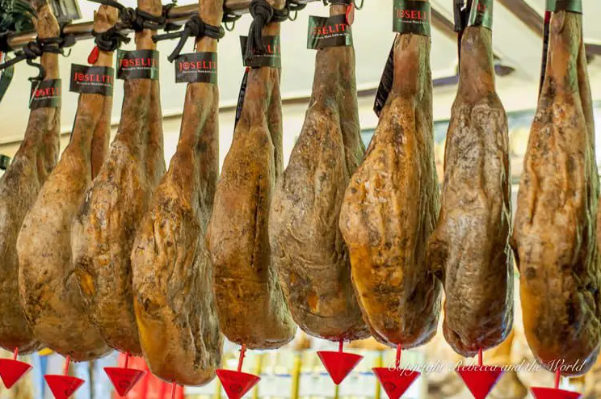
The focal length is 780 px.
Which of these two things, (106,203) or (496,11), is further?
(496,11)

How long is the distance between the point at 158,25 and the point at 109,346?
3.08ft

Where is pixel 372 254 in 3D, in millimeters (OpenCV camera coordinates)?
(152, 114, 1629)

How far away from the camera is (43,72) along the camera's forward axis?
254 centimetres

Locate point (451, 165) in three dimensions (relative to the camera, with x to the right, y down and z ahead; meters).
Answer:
(0.32, -0.07, 1.65)

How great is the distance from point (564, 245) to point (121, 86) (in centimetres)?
387

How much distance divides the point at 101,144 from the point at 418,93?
1.05m

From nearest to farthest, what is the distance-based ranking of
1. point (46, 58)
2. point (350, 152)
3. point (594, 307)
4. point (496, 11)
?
point (594, 307), point (350, 152), point (46, 58), point (496, 11)

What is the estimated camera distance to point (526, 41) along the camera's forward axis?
3.79 metres

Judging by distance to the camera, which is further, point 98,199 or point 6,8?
point 6,8

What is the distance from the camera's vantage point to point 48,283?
2.17m

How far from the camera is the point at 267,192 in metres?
1.94

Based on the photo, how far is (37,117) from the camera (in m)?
2.50

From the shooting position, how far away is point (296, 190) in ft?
5.80

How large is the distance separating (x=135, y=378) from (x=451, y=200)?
1005 millimetres

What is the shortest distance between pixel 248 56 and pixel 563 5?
0.81m

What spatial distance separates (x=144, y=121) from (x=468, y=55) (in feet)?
3.11

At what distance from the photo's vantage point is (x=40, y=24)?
8.37 feet

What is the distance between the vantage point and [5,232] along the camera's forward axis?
236 cm

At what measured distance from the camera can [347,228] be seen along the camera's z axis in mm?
1645

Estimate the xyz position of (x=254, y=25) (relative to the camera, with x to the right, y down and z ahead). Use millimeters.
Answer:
(-121, -452, 2019)

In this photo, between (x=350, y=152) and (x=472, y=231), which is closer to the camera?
(x=472, y=231)

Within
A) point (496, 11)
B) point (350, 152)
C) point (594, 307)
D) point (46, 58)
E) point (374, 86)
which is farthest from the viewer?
point (374, 86)
